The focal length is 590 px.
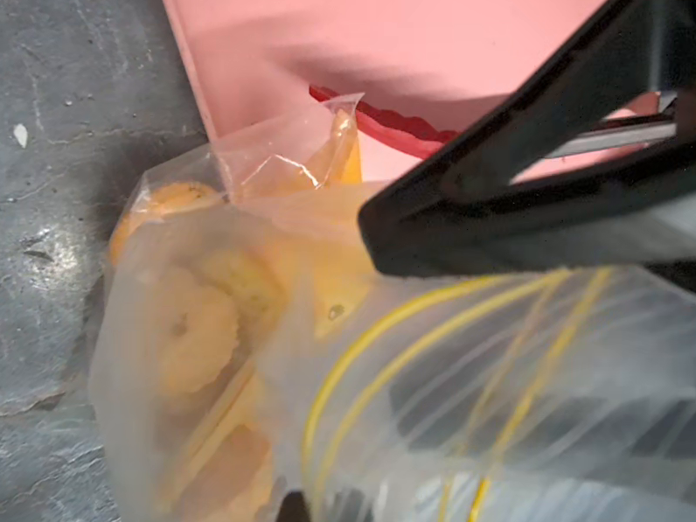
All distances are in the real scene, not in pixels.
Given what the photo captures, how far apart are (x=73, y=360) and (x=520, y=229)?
0.19 metres

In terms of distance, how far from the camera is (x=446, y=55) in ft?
0.77

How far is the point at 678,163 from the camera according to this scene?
7.6 centimetres

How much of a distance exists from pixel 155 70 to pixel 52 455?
5.63 inches

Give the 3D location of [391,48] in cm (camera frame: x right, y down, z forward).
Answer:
(1.6, -7.7, 22.1)

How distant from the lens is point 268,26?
0.632 feet

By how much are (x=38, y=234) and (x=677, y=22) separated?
185 millimetres

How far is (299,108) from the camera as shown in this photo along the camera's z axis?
0.693ft

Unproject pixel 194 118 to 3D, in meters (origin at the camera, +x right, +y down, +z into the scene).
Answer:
(-0.054, -0.047, 0.198)

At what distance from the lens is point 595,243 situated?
0.08m

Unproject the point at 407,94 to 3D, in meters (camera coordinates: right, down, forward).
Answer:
(0.024, -0.064, 0.233)

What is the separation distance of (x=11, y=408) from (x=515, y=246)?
19.9 centimetres

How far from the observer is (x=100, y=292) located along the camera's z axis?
0.682ft

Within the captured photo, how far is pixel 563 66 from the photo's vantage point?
9.8 cm

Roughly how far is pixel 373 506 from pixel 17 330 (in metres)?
0.16

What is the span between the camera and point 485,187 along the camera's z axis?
86 mm

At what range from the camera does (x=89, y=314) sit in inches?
8.24
